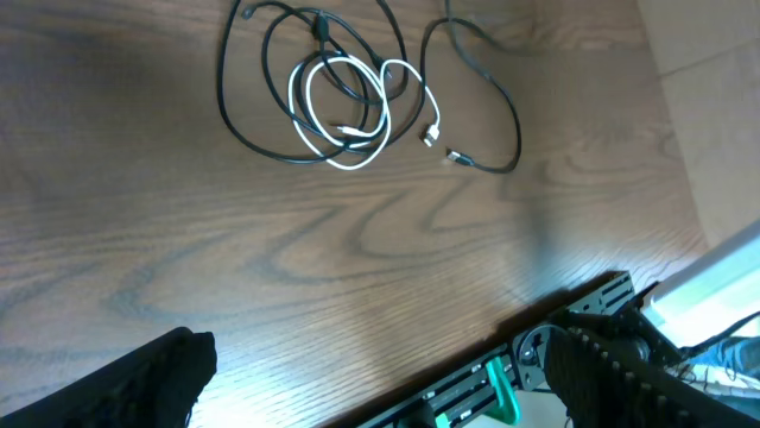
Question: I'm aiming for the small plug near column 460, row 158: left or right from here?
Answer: right

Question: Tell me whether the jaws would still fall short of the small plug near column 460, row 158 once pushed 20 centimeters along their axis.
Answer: Yes.

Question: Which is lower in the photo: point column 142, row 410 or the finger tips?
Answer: Point column 142, row 410.

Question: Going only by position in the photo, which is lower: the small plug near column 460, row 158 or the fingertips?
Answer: The fingertips.

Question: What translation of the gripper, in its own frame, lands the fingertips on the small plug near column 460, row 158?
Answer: Right by 10.0 centimeters, down by 8.3 centimeters and forward by 41.1 centimeters.

